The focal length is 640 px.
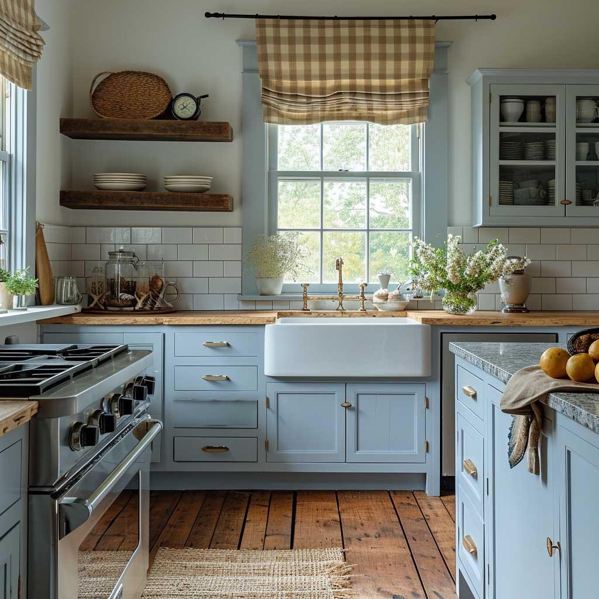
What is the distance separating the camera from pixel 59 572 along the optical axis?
4.29 ft

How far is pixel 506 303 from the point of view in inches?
150

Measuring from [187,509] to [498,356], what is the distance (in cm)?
189

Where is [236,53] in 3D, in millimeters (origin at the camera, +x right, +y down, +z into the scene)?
(-390, -1513, 3910)

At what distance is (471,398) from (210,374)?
1.65 metres

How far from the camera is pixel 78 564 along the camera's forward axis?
1.42 meters

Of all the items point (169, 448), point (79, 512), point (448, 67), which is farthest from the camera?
point (448, 67)

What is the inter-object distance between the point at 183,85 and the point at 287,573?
9.39 feet

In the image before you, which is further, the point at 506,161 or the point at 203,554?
the point at 506,161

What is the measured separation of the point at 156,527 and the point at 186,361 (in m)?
0.84

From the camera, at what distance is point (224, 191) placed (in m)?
3.93

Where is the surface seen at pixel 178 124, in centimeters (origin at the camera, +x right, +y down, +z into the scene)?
(-70, -101, 368)

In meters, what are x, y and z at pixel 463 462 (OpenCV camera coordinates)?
(0.56, 0.56, 2.17)

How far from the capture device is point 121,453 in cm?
172

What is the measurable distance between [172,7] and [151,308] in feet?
6.12

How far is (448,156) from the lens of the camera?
3.94 m

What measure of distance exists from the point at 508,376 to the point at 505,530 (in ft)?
1.44

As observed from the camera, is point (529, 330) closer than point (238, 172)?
Yes

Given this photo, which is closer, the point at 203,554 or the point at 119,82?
the point at 203,554

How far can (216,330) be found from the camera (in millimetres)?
3334

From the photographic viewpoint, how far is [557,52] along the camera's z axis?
3930mm

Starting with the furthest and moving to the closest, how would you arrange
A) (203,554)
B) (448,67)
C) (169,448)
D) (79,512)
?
(448,67), (169,448), (203,554), (79,512)

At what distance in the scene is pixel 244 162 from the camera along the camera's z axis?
3.90 m
